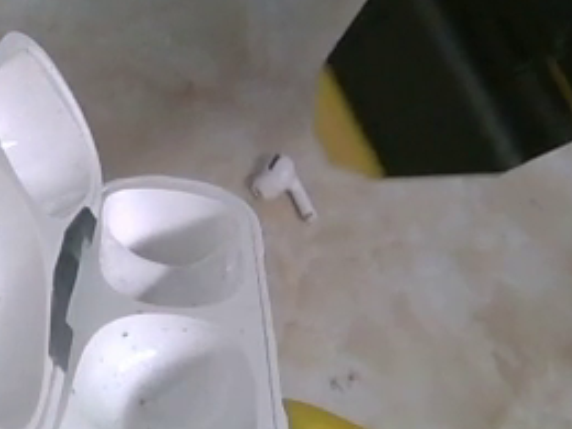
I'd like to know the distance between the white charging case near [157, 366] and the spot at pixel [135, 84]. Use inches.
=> 13.6 inches
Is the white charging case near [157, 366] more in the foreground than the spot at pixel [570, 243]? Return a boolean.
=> true
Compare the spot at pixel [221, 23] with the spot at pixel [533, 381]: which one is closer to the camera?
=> the spot at pixel [533, 381]
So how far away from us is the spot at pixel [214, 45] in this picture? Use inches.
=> 17.3 inches
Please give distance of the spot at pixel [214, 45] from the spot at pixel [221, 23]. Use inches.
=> 0.7 inches
